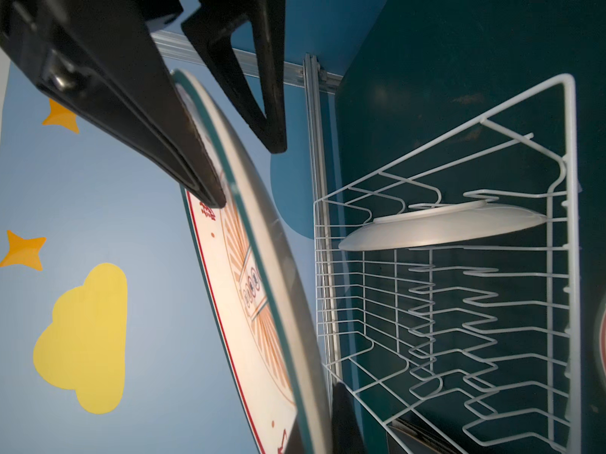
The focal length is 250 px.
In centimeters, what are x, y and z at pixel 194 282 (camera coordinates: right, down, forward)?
(-22.4, 11.1, 53.9)

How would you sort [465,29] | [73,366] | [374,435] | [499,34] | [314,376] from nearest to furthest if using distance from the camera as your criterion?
1. [314,376]
2. [499,34]
3. [465,29]
4. [73,366]
5. [374,435]

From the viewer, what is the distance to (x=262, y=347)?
5.30 inches

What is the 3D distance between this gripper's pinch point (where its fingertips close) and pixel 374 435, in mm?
561

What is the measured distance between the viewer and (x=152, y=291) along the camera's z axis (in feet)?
1.684

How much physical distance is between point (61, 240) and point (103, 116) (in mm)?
538

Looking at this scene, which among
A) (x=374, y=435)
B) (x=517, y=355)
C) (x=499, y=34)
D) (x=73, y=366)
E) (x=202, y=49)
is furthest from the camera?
(x=374, y=435)

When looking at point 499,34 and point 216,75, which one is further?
point 499,34

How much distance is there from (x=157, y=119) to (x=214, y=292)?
138 millimetres

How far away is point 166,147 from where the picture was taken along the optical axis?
91 mm

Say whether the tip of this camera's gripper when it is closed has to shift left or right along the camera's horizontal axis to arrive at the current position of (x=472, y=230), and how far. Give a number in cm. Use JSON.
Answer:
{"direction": "right", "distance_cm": 11.5}

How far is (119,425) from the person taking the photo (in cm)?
45.2

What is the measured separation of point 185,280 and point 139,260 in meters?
0.091

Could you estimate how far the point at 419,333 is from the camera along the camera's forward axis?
37.5cm

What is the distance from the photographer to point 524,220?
0.555ft

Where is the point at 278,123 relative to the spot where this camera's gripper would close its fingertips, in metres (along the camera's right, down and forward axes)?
(-0.019, -0.110, 0.054)

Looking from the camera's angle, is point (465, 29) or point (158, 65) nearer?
point (158, 65)

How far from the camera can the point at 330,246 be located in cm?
58.3

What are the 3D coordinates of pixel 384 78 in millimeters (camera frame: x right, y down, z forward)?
(166, -274, 521)

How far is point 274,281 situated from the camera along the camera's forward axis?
0.072 metres

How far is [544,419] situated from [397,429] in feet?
0.708

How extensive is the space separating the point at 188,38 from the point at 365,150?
0.490m

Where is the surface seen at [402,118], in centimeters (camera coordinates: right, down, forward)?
(18.2, -18.1, 46.4)

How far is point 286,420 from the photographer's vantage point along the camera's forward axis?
0.375 ft

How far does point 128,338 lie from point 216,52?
525 mm

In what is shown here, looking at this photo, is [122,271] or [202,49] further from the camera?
[122,271]

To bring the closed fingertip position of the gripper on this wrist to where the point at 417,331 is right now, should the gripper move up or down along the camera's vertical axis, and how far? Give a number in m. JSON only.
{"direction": "down", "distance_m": 0.099}
